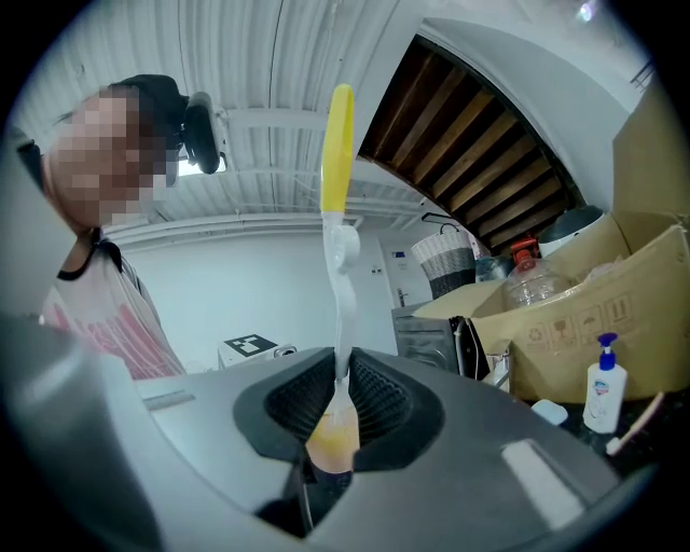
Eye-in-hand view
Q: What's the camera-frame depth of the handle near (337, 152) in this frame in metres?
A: About 0.09 m from the camera.
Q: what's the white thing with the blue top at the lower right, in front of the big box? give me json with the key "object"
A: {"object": "pump bottle"}
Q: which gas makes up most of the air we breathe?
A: nitrogen
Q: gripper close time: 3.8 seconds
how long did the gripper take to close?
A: 3.8 seconds
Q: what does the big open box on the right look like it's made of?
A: it looks like it's made of cardboard.
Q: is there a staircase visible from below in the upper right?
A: yes, there is
